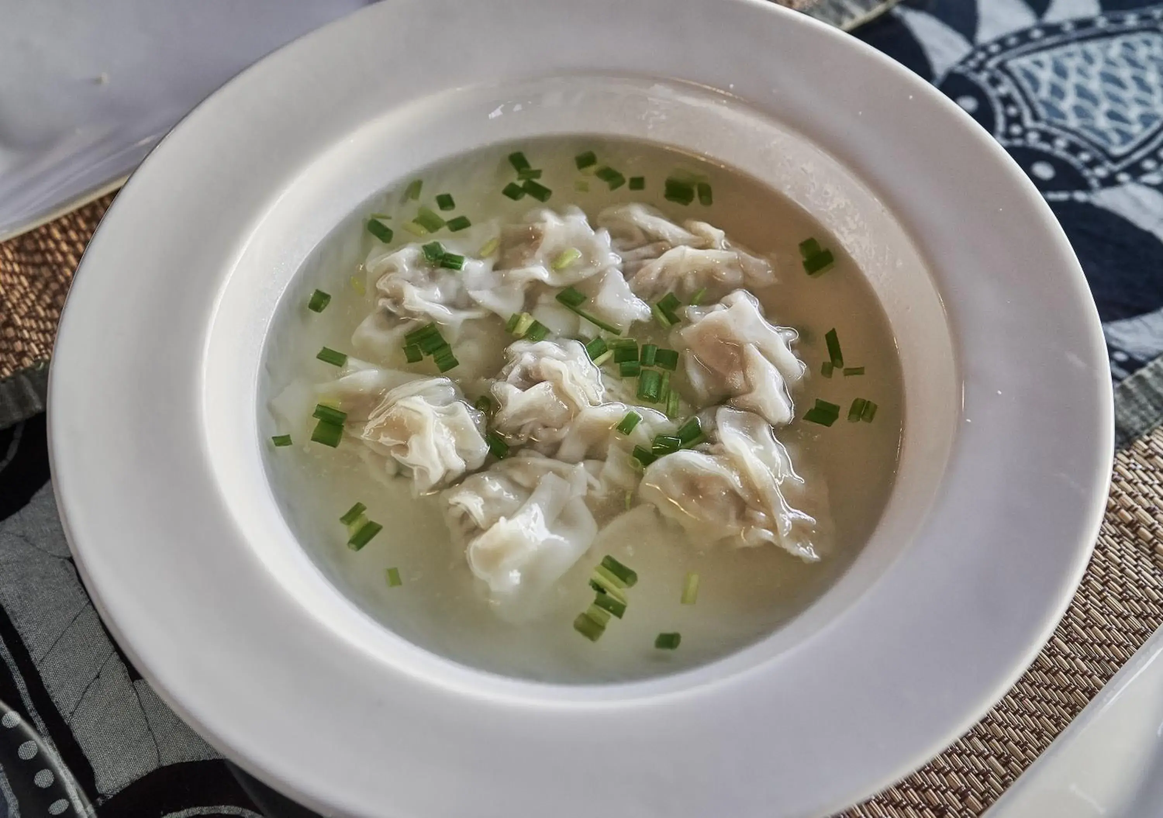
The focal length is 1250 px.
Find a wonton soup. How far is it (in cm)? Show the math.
Location: (580, 411)
Endpoints: (264, 401), (897, 416)
Apparent span = sqrt((897 - 264)^2 + (416 - 401)^2) = 633 px
Real span: about 14.2 cm
Depth = focal length * real span / apparent span = 1250 * 14.2 / 633 = 28.0 cm
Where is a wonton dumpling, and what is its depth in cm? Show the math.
Location: (522, 523)
Endpoints: (473, 574), (580, 465)
Apparent span = sqrt((580 - 473)^2 + (574 - 465)^2) = 153 px
Real span: about 3.3 cm
Depth = focal length * real span / apparent span = 1250 * 3.3 / 153 = 27.0 cm
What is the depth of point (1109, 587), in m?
0.25
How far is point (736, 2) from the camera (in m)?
0.29
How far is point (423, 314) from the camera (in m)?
0.29
